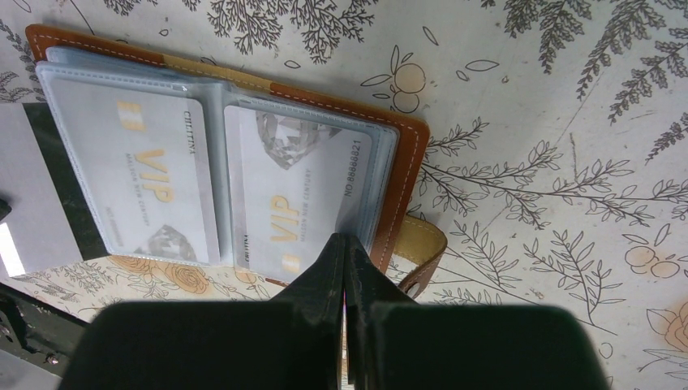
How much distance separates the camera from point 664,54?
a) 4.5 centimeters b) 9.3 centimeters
b) 9.3 centimeters

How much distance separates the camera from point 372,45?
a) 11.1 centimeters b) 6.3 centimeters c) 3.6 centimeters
a) 11.1 centimeters

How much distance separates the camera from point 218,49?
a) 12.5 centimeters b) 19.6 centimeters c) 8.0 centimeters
a) 12.5 centimeters

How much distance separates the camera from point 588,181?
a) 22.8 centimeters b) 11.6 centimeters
b) 11.6 centimeters

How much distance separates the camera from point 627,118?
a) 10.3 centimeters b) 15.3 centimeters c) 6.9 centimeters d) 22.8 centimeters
a) 10.3 centimeters

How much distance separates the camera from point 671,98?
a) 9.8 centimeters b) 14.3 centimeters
a) 9.8 centimeters

